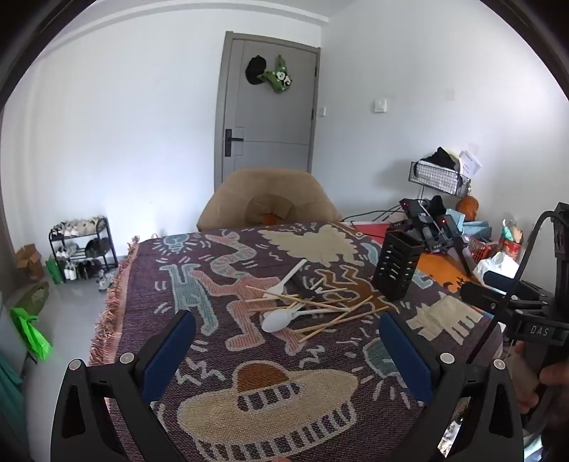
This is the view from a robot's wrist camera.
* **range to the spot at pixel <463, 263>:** 50.9 centimeters
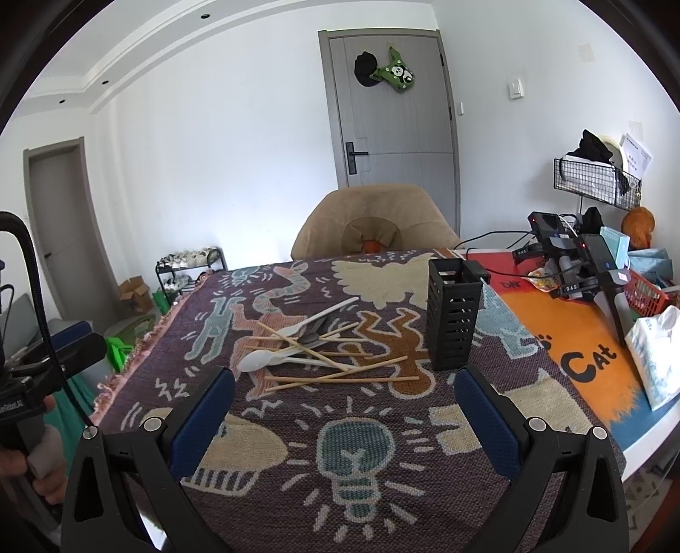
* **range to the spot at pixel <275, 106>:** 152.7 centimeters
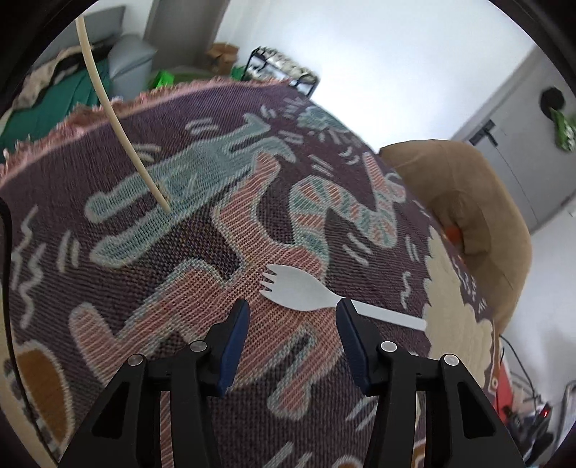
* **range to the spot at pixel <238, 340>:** 9.1 centimeters
